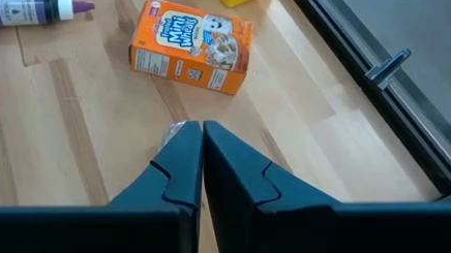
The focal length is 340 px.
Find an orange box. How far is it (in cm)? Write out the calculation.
Position in the image: (190, 48)
Opposite edges: (135, 31), (248, 60)
Apparent size = √((248 - 135)² + (60 - 31)²) = 117 px
Physical size ≈ 12.0 cm
Depth = focal length × physical size / apparent size = 340 × 12.0 / 117 = 34.9 cm
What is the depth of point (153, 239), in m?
0.04
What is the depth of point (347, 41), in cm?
42.2
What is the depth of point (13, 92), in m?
0.34
